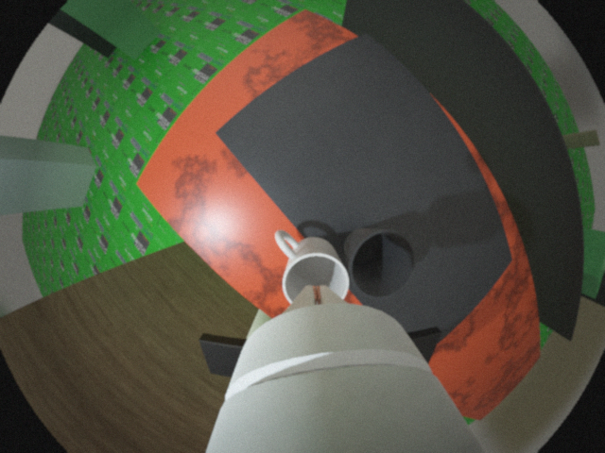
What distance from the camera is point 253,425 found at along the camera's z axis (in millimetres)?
23

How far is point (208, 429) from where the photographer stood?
25.2cm

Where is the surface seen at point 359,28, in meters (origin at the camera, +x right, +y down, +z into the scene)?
(0.173, -0.599, 0.386)

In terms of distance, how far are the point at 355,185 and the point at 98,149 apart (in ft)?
6.390

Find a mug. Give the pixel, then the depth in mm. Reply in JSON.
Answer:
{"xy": [311, 266], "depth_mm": 323}

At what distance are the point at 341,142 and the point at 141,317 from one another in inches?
24.50

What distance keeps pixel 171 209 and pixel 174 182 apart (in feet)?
0.167

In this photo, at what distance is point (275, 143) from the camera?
0.996ft

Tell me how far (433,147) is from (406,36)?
0.358 metres

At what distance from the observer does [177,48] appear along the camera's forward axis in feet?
2.829

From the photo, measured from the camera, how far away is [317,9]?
0.815m

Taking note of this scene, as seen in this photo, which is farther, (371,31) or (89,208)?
(89,208)

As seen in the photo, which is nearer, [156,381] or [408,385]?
[408,385]

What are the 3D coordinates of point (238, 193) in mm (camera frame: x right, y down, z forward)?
(-104, -53, 316)

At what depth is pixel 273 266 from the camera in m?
0.329

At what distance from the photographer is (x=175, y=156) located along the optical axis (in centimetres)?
30.9

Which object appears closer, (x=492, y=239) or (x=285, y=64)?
(x=285, y=64)

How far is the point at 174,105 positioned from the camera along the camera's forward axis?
92.7 cm
